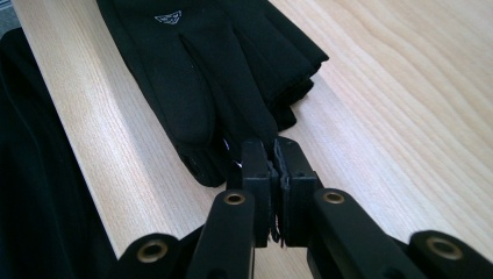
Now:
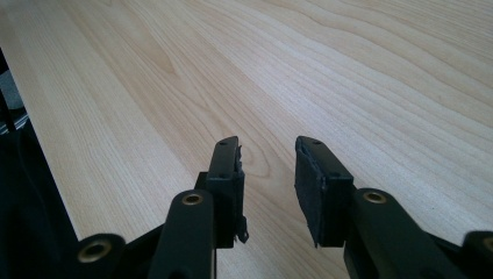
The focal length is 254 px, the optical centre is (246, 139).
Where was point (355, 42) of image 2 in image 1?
[400, 63]
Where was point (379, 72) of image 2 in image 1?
[416, 99]
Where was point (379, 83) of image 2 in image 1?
[414, 110]
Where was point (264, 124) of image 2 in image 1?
[303, 122]
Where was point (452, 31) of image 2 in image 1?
[484, 79]
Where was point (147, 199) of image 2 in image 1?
[174, 170]
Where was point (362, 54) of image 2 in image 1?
[404, 77]
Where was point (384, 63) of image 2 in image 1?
[421, 92]
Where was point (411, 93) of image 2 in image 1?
[438, 127]
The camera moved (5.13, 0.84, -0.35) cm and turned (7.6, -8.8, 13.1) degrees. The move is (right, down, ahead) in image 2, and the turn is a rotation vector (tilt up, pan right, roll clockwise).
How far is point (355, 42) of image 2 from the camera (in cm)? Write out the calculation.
In image 1: (400, 63)
Lens distortion: small
With the camera's turn undone = (400, 63) rotated by (-7.6, 8.8, -13.1) degrees = (431, 53)
Shift in x = 431 − 355 = 76 px
Pixels from centre = 431 − 246 = 185 px
Depth = (focal length × move right − pixels from centre × move ahead) / shift = (254 × 5.13 − 185 × (-0.35)) / 76 = (1303.02 − (-64.75)) / 76 = 1367.77 / 76 = 18.0 cm
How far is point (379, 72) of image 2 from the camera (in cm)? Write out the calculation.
In image 1: (416, 99)
Lens distortion: small
With the camera's turn undone = (416, 99) rotated by (-7.6, 8.8, -13.1) degrees = (462, 84)
Shift in x = 462 − 379 = 83 px
Pixels from centre = 462 − 246 = 216 px
Depth = (focal length × move right − pixels from centre × move ahead) / shift = (254 × 5.13 − 216 × (-0.35)) / 83 = (1303.02 − (-75.6)) / 83 = 1378.62 / 83 = 16.6 cm
